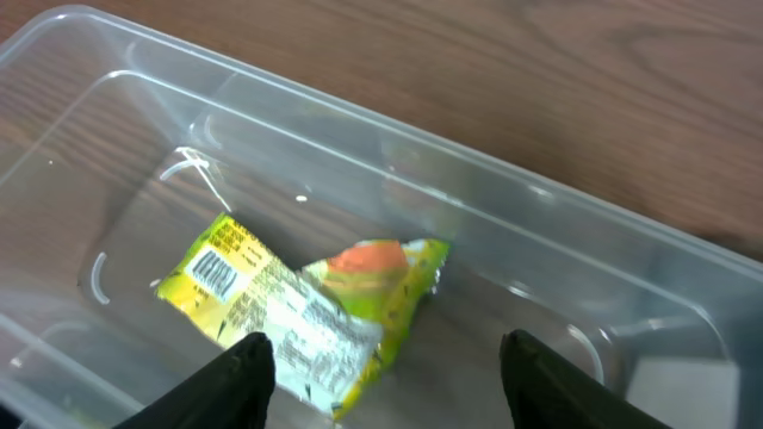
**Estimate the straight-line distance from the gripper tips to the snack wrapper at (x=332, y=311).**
9.2 centimetres

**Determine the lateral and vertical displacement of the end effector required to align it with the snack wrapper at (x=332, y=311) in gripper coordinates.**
2.4 centimetres to the left, then 5.0 centimetres down

